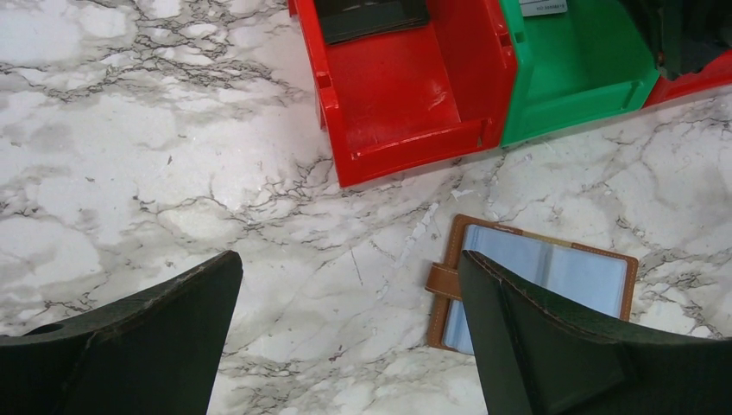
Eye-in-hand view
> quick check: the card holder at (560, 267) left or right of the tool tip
right
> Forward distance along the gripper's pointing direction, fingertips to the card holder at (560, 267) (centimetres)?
7.3
